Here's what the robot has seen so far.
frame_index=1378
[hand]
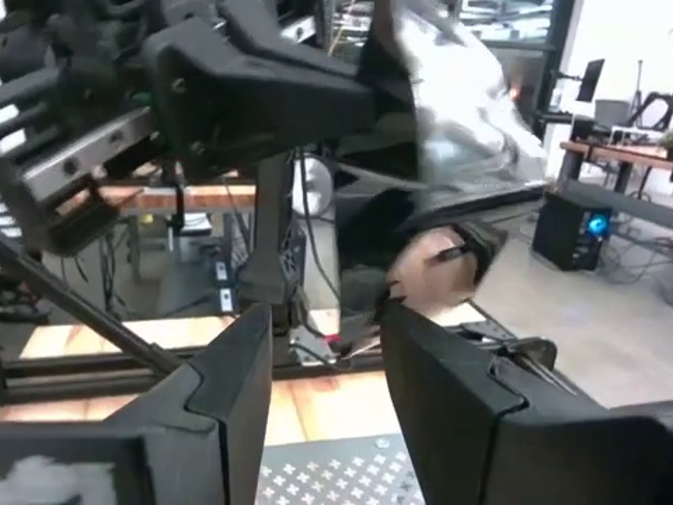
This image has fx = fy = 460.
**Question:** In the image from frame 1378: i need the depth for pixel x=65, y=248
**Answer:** Relative to the camera, pixel x=65, y=248 sits at a depth of 0.16 m.

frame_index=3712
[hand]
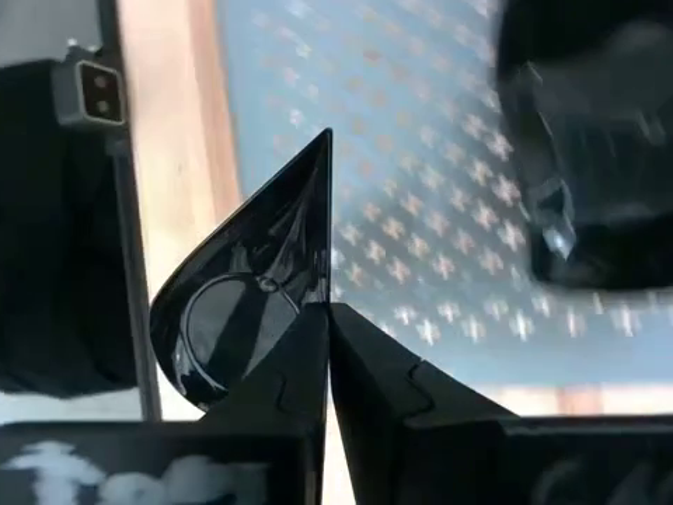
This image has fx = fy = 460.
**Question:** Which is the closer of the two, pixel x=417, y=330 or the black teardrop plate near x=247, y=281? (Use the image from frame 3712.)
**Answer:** The nearer to the camera, of pixel x=417, y=330 and the black teardrop plate near x=247, y=281, is the black teardrop plate near x=247, y=281.

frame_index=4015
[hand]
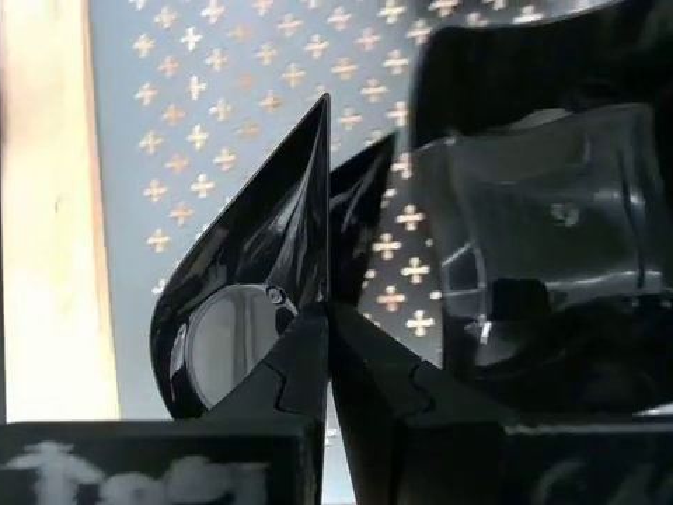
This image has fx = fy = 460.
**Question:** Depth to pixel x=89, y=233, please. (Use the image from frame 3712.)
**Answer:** From the lens, pixel x=89, y=233 is about 0.63 m away.

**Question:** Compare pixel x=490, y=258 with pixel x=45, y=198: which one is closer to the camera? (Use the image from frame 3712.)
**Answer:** Depth-wise, of pixel x=490, y=258 and pixel x=45, y=198, the nearer is pixel x=490, y=258.

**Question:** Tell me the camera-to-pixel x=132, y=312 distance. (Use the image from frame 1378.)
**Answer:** Pixel x=132, y=312 has a depth from the camera of 2.01 m.

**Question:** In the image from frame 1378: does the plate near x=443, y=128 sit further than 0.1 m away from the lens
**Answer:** Yes

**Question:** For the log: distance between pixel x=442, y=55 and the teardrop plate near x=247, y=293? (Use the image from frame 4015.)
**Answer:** The actual distance between pixel x=442, y=55 and the teardrop plate near x=247, y=293 is close to 0.09 m.

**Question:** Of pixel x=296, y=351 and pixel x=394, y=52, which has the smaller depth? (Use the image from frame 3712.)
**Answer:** Pixel x=296, y=351 and pixel x=394, y=52 differ in depth, and the closer of them is pixel x=296, y=351.

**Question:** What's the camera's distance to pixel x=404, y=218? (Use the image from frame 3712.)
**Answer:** Seen from the camera, pixel x=404, y=218 lies at a depth of 0.17 m.

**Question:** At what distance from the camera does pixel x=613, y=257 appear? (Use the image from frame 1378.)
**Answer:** Measured from the camera, pixel x=613, y=257 is 3.58 m away.

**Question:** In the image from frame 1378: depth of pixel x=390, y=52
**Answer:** The distance between the lens and pixel x=390, y=52 is 0.14 m.

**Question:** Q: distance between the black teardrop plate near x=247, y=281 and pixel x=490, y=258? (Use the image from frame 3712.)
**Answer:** Pixel x=490, y=258 lies at a distance from the black teardrop plate near x=247, y=281 of about 0.09 m.

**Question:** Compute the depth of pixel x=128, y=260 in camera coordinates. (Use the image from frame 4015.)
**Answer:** The estimated depth of pixel x=128, y=260 from the camera is 0.14 m.

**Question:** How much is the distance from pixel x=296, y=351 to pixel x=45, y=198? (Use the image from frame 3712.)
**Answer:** The straight-line distance between pixel x=296, y=351 and pixel x=45, y=198 is 0.67 m.

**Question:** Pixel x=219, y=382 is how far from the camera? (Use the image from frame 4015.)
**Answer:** Relative to the camera, pixel x=219, y=382 sits at a depth of 0.13 m.

